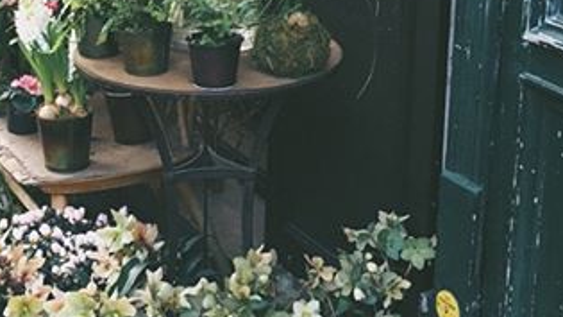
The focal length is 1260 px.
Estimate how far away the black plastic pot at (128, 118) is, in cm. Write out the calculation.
Endpoints: (128, 94), (128, 145)
Actual size ≈ 15.6 cm
Size in pixels = 145 − 94 = 51 px
Distance from the camera = focal length × actual size / size in pixels = 1260 × 15.6 / 51 = 385.4 cm
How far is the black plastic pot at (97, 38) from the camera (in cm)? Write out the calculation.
Endpoints: (97, 13), (97, 59)
Actual size ≈ 12.3 cm
Size in pixels = 59 − 13 = 46 px
Distance from the camera = focal length × actual size / size in pixels = 1260 × 12.3 / 46 = 336.9 cm
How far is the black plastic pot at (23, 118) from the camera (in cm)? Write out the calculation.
Endpoints: (21, 95), (21, 136)
Actual size ≈ 12.3 cm
Size in pixels = 136 − 95 = 41 px
Distance from the camera = focal length × actual size / size in pixels = 1260 × 12.3 / 41 = 378.0 cm
